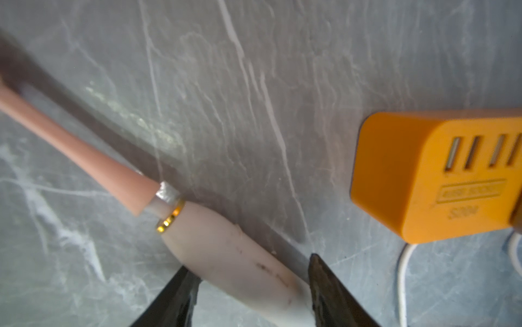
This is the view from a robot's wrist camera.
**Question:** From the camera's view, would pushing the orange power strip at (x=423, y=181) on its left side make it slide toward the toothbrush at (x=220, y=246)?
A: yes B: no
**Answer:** B

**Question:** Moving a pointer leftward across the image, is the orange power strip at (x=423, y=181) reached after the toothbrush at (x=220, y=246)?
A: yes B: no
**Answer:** B

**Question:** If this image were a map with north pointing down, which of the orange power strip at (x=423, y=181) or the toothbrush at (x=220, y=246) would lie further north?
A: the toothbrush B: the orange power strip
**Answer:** A

